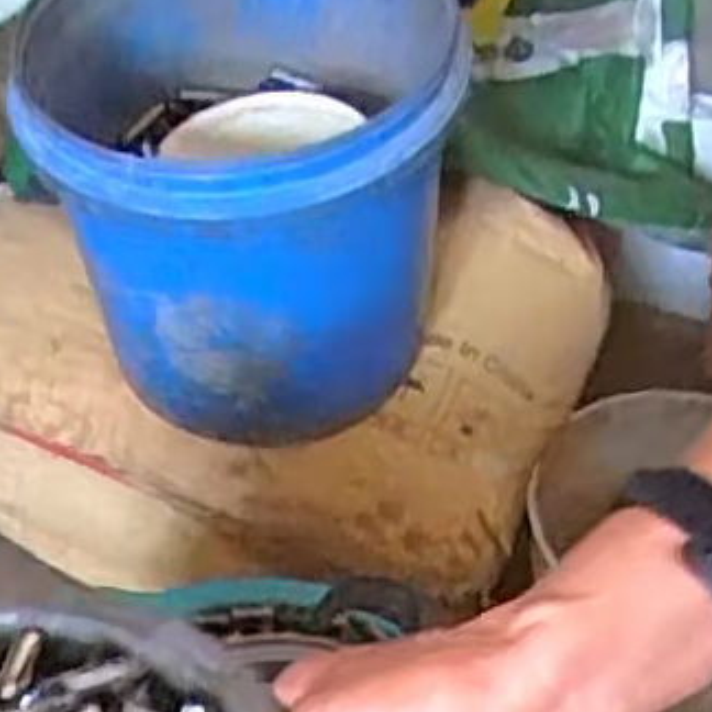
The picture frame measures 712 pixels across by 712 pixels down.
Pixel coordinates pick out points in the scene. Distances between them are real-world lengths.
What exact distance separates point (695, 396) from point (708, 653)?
1.867 feet

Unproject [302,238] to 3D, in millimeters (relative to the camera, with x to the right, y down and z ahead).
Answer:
(-31, -67, 726)

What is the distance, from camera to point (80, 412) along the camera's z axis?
0.93 meters

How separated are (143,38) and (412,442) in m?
0.34

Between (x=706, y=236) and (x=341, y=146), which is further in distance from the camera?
(x=706, y=236)

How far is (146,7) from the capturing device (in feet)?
2.90

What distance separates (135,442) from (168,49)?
0.945ft

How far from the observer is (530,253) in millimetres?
1032

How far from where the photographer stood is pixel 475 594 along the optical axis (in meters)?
0.88

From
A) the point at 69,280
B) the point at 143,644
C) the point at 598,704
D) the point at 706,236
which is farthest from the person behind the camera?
the point at 706,236

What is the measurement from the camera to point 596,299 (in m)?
1.05

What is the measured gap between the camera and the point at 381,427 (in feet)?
2.94

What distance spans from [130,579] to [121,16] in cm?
42.7

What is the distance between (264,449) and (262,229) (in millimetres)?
233

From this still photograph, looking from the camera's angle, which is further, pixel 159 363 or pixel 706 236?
pixel 706 236

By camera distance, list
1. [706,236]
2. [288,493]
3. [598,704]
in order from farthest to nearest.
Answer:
[706,236], [288,493], [598,704]

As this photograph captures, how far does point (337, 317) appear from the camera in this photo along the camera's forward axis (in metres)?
0.83

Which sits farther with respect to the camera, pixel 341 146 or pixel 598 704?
pixel 341 146

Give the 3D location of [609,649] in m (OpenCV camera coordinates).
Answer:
(0.078, 0.091, 0.410)

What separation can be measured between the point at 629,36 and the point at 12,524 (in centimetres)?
72.1

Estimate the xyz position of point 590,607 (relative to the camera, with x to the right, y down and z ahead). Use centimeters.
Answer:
(7.3, 7.9, 41.2)

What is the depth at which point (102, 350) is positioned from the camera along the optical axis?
92.1 centimetres

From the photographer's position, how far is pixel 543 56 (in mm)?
1195
